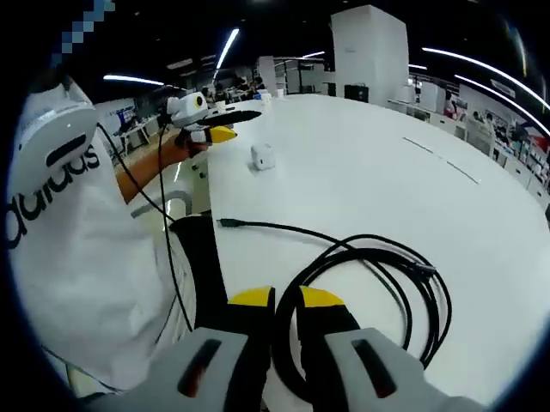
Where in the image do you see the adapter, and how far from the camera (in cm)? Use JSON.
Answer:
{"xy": [262, 155], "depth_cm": 30.7}

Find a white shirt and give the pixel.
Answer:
(78, 258)

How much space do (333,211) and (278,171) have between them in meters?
0.14

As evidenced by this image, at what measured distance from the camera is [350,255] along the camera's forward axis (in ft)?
0.57

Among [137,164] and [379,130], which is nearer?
[137,164]

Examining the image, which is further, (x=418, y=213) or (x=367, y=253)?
(x=418, y=213)

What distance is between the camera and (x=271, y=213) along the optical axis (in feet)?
0.76

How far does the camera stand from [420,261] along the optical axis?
0.15 meters

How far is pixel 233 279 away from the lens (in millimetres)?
161

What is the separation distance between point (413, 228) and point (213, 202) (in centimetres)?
28.4

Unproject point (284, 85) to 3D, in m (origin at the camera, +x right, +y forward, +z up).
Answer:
(-0.011, 6.144, 5.070)

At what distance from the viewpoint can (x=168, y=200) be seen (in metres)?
0.44

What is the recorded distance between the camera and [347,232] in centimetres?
19.9

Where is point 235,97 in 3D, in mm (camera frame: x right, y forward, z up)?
(-1500, 4542, 3371)

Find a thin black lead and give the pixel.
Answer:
[167,232]

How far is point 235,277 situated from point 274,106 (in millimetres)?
1099

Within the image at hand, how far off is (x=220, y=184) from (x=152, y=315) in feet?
0.80

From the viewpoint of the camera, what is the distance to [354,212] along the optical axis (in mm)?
224

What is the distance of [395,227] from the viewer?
0.20 metres

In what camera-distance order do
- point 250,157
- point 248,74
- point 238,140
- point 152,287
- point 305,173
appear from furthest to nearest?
point 248,74 → point 238,140 → point 250,157 → point 305,173 → point 152,287
